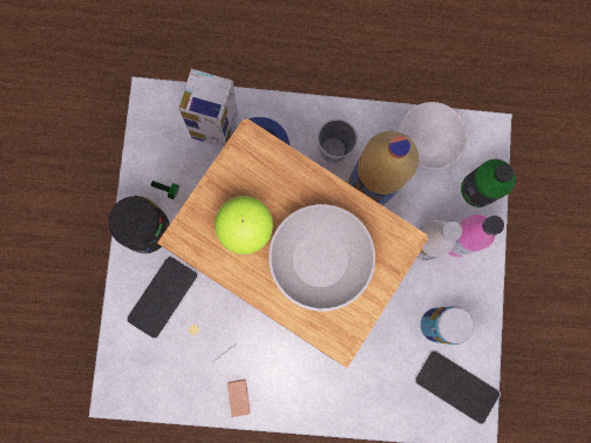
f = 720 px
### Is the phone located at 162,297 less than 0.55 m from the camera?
nope

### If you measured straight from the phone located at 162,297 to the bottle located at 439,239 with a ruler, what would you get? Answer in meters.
0.51 m

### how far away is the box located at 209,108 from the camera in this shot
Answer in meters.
1.16 m

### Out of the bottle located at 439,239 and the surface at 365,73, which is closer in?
the bottle located at 439,239

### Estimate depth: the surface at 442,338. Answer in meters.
1.19 m

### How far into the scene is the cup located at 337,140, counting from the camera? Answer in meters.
1.36 m

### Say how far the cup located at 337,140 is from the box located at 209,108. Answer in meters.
0.29 m

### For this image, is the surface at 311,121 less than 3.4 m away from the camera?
yep

